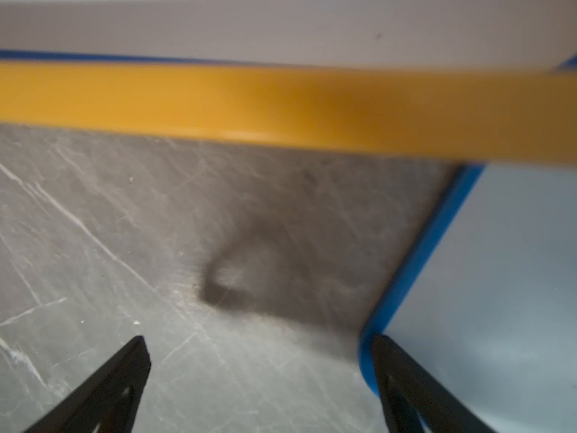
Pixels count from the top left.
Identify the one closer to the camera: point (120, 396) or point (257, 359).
Point (120, 396).

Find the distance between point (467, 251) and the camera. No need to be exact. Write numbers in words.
Four inches.

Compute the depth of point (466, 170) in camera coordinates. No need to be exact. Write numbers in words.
Four inches.

